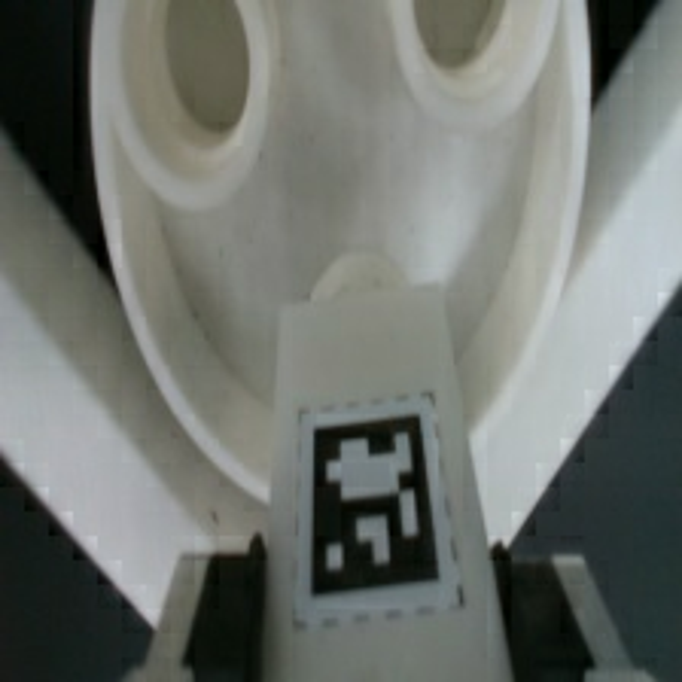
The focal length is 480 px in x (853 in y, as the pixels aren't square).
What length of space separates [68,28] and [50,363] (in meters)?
0.047

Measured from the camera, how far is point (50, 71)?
0.121 m

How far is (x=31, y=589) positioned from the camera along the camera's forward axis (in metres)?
0.148

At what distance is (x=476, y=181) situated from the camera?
12.6 centimetres

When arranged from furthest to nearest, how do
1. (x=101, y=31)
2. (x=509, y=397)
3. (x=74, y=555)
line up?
(x=74, y=555) > (x=509, y=397) > (x=101, y=31)

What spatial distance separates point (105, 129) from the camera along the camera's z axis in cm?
10.3

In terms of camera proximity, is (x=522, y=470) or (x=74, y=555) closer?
(x=522, y=470)

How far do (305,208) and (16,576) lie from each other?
0.110 metres

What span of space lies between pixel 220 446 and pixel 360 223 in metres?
0.050

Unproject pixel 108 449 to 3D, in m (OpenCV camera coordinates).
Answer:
(-0.059, 0.016, 0.119)

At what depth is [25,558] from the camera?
0.146 meters

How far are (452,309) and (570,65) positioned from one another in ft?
0.146

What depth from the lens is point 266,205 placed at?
0.127m

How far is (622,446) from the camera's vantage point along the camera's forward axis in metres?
0.158

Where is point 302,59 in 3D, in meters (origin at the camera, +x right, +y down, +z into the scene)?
(-0.011, -0.039, 0.120)

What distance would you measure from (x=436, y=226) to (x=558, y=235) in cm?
3.1

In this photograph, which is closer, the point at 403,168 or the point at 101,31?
the point at 101,31

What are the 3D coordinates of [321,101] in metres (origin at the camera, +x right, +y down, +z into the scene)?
(-0.006, -0.034, 0.123)

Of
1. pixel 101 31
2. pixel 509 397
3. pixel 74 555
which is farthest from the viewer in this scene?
pixel 74 555

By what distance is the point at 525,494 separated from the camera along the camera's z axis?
126 mm

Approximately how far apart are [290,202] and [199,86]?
27 millimetres

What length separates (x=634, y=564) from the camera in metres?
0.168
